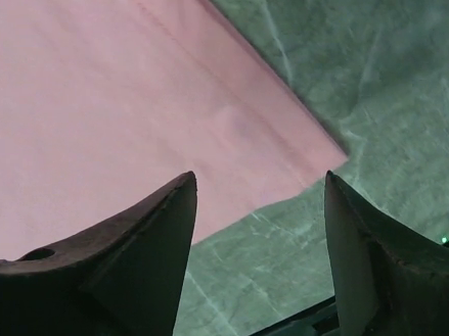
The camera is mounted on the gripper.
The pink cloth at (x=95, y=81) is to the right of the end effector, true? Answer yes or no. no
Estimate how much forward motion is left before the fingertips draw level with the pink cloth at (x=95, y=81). about 1.6 in
